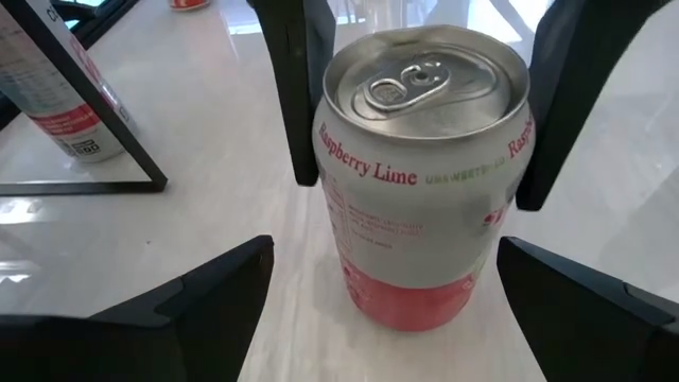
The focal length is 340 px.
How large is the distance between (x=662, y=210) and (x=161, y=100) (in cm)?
39.7

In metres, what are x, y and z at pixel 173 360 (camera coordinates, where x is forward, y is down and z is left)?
(0.061, 0.030, 0.030)

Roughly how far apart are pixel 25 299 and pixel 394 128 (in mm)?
245

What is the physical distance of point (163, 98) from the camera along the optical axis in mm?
331

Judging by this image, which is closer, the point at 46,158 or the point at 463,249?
the point at 463,249

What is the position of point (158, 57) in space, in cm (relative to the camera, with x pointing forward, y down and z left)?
(38.7, -15.6, 20.9)

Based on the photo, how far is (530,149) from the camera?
97mm

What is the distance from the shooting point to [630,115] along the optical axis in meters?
0.252

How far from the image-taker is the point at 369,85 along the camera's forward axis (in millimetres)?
104

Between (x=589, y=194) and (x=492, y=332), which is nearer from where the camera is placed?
(x=492, y=332)

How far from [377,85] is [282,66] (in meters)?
0.029

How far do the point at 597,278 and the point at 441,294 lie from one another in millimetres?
61

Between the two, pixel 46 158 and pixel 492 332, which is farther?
pixel 46 158

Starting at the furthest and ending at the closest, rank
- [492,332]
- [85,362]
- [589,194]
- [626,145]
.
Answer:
[626,145]
[589,194]
[492,332]
[85,362]

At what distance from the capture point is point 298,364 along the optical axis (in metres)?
0.166

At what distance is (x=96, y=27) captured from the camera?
43.5cm

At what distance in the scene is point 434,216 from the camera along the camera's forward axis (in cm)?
9.6

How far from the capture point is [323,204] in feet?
0.749

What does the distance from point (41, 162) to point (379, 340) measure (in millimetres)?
311

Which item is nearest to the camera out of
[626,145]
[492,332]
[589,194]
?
[492,332]

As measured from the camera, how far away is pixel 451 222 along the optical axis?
0.098 meters

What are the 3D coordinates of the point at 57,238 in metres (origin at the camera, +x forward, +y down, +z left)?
(0.231, 0.029, 0.194)

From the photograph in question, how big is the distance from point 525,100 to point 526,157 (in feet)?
0.052
